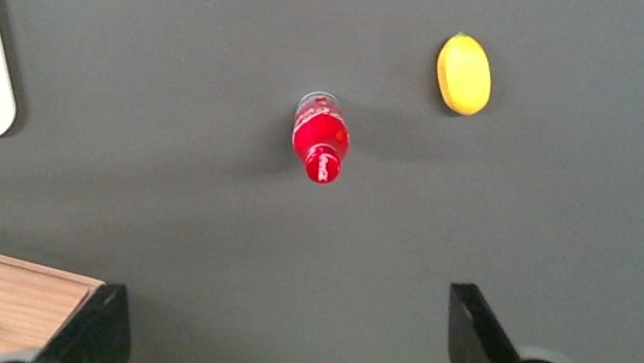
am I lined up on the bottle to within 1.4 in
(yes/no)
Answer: yes
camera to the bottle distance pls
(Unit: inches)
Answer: 17.7
